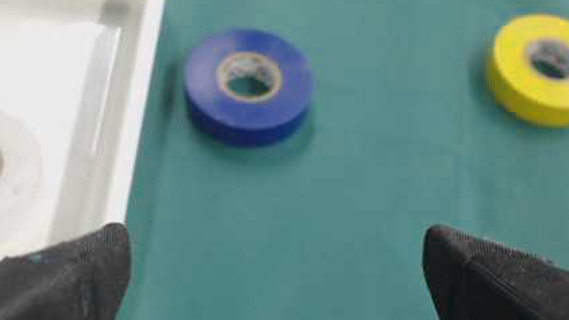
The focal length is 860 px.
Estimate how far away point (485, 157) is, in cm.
50.5
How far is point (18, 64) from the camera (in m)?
0.501
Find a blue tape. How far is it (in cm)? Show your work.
Pixel: (238, 119)
Endpoints: (185, 87), (311, 87)
Span in pixels = 311 - 185 = 126 px
Physical span ≈ 7.2 cm
Distance from the camera = focal length · physical span / span in pixels = 860 · 7.2 / 126 = 49.1 cm
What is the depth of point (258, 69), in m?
0.508
